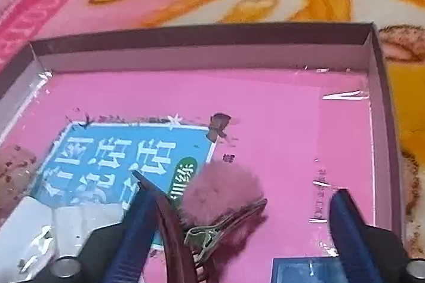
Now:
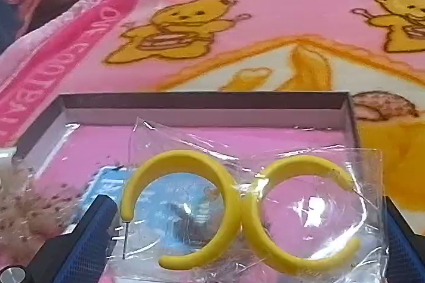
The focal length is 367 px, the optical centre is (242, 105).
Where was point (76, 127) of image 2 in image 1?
[50, 76]
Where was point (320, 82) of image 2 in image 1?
[338, 13]
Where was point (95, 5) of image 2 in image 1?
out of view
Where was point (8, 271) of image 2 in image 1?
on the gripper
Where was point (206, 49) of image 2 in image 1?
out of view
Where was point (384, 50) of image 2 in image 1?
out of view
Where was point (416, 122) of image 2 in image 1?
out of view
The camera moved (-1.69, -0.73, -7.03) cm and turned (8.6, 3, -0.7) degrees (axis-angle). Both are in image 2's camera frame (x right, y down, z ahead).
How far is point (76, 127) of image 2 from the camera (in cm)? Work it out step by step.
In image 1: (50, 76)
Lens distortion: too large to triangulate
Estimated depth: about 37.8 cm
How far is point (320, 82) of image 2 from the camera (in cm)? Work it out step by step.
In image 1: (338, 13)
Lens distortion: too large to triangulate
Estimated depth: about 39.3 cm
